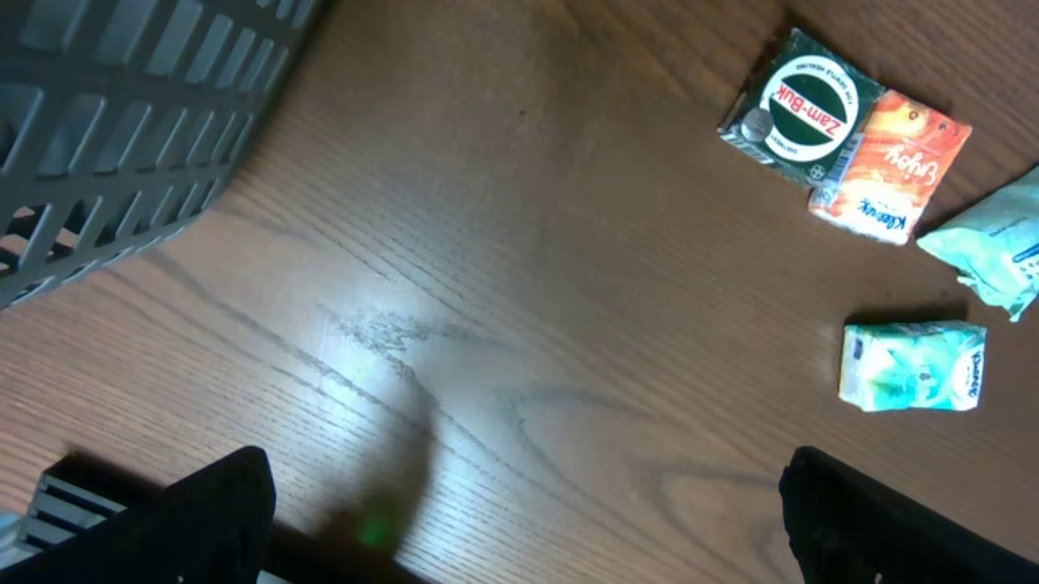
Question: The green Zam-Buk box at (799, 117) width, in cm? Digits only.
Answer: 7.1

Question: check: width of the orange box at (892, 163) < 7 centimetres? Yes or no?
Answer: yes

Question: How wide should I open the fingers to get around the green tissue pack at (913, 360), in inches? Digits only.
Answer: 2.1

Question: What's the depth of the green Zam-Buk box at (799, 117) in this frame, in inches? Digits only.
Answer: 11.4

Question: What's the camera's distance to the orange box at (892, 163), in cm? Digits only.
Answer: 29.0

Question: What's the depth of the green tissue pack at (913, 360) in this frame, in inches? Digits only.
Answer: 12.5

